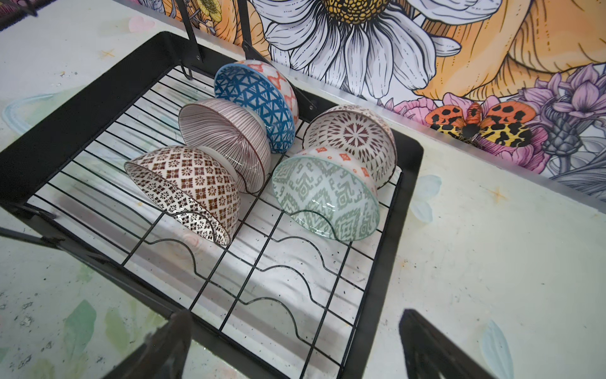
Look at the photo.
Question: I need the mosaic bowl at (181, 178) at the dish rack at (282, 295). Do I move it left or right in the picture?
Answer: right

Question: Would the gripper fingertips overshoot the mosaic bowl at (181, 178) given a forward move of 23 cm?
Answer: Yes.

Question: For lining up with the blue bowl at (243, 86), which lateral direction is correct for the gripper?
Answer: left

